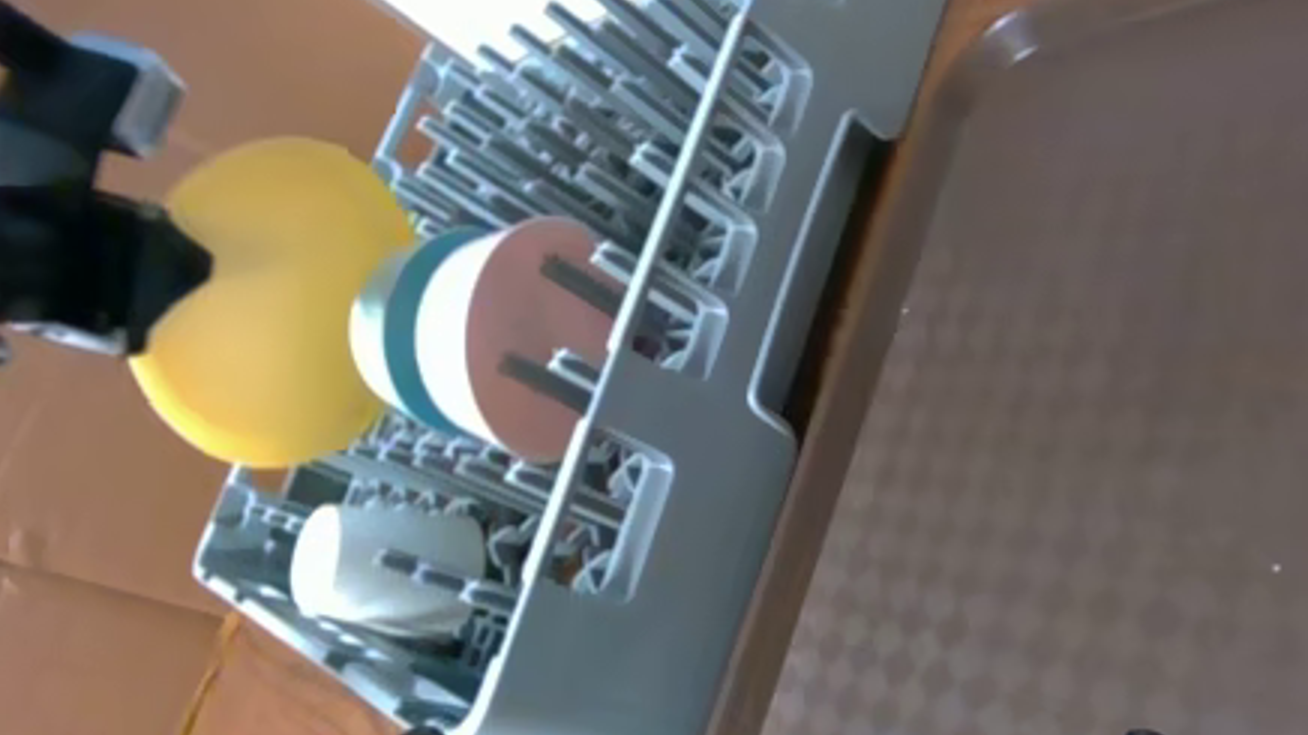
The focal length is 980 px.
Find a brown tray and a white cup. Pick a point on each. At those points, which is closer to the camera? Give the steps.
Brown tray: at (1270, 481), depth ≈ 27.8 cm
White cup: at (349, 592), depth ≈ 50.7 cm
Compare the depths: 27.8 < 50.7
Answer: brown tray
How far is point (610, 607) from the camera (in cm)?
37.8
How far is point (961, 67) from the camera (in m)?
0.436
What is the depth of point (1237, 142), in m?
0.328
